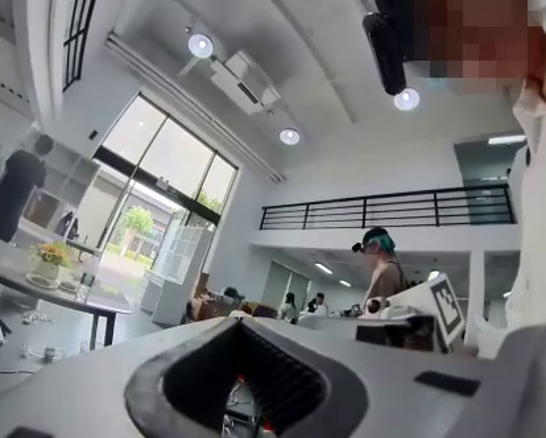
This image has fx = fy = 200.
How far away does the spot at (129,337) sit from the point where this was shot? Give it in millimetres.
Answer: Its depth is about 1821 millimetres.
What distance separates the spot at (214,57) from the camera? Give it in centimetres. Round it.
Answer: I'd say 343 centimetres.
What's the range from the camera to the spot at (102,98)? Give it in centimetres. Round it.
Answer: Approximately 279 centimetres.
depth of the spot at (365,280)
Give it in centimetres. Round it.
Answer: It's roughly 619 centimetres from the lens.
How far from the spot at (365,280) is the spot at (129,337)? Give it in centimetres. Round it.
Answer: Roughly 645 centimetres in a straight line.
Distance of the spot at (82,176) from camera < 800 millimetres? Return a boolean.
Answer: false
